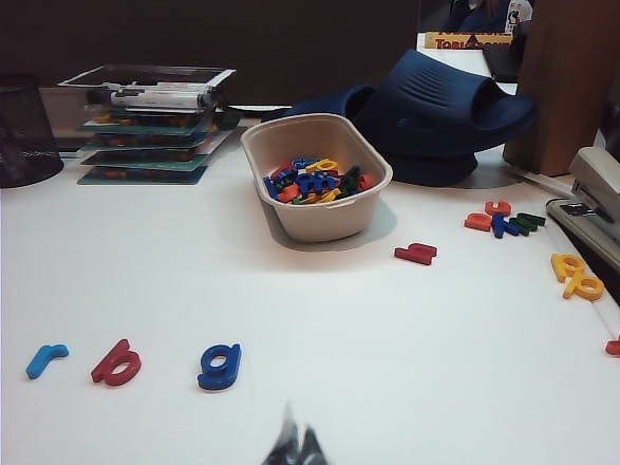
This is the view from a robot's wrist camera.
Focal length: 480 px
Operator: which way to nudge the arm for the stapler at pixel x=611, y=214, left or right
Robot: right
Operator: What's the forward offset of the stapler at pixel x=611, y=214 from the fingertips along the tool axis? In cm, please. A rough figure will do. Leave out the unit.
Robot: 29
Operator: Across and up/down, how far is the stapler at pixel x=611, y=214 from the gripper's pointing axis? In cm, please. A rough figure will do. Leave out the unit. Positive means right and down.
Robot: (22, 9)
